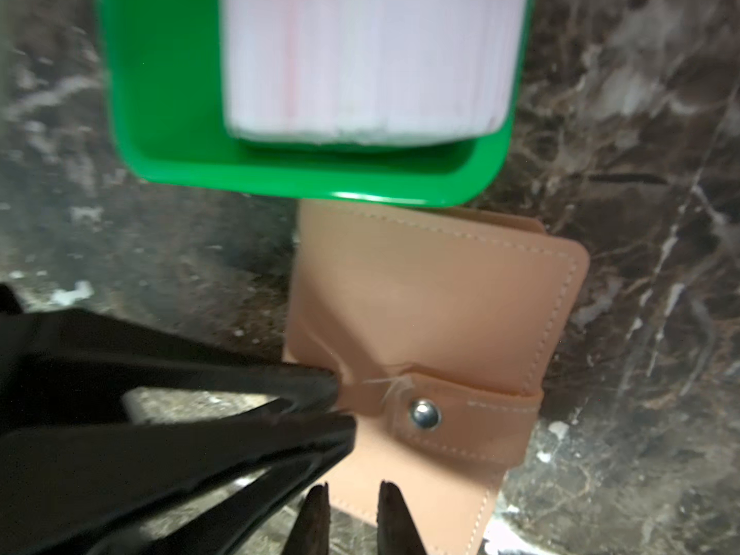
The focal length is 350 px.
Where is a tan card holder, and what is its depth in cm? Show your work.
Location: (431, 300)
Edges: (288, 324), (537, 408)
Span in the image = sqrt((537 - 288)^2 + (408 - 324)^2) = 263 px
Actual span: about 8.0 cm
Distance from the camera = focal length * actual span / span in the image = 350 * 8.0 / 263 = 10.6 cm
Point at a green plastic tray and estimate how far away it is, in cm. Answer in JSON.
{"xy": [160, 21], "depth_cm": 8.5}
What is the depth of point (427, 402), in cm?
10.4
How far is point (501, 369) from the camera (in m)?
0.10
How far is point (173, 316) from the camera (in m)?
0.16
